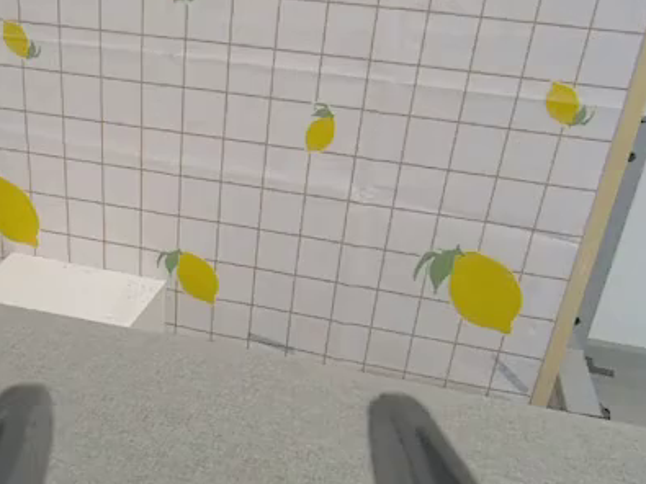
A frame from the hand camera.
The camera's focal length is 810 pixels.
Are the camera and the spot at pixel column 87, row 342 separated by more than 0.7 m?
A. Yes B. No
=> B
